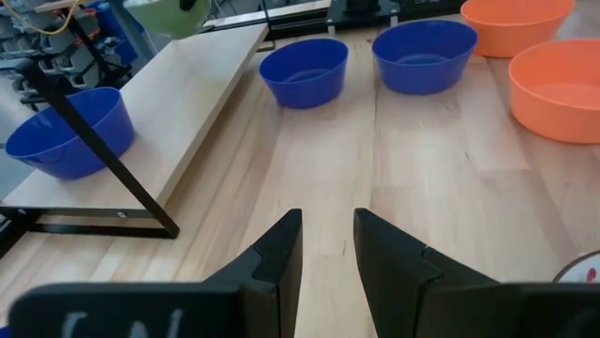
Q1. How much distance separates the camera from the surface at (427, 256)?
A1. Approx. 6.8cm

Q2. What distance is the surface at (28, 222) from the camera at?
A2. Approx. 34.8cm

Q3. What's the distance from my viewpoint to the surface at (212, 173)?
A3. Approx. 35.0cm

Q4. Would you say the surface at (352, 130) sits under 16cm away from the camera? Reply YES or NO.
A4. NO

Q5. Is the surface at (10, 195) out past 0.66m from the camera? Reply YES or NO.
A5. NO

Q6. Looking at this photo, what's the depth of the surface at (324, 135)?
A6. Approx. 35.5cm

